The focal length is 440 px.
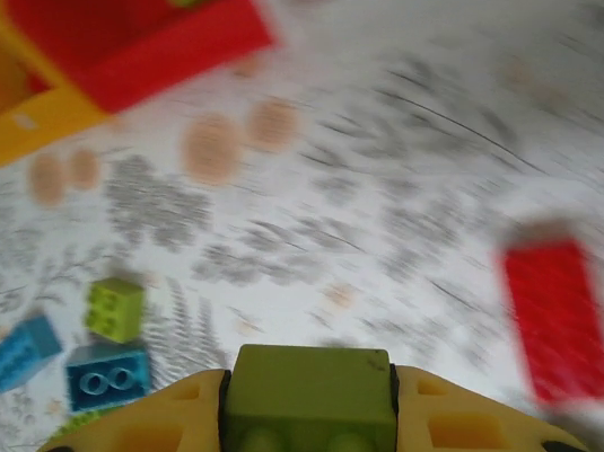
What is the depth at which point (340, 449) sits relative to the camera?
2.97 inches

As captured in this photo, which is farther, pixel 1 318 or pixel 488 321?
pixel 1 318

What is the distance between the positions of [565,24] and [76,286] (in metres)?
0.326

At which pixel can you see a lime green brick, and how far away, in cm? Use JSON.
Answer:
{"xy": [308, 396], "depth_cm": 8.1}

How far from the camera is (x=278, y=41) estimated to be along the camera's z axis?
0.199 metres

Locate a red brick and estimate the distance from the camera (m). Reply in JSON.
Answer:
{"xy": [557, 317], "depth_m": 0.170}

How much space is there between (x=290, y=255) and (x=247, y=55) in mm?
103

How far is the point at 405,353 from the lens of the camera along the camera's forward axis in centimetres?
21.6

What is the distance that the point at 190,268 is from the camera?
0.880 feet

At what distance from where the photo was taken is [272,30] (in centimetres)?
19.5

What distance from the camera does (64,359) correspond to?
32.5cm

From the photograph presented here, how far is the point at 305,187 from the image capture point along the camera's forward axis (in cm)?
23.2

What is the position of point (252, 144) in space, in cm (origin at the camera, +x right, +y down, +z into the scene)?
(-2.7, -4.5, 24.3)

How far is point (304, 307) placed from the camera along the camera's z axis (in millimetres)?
238

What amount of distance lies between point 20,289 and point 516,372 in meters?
0.348

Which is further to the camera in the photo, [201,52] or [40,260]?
[40,260]

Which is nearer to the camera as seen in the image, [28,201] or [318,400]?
[318,400]

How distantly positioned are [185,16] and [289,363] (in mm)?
175

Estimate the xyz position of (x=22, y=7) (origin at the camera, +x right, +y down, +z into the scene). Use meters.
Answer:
(-0.132, -0.103, 0.205)
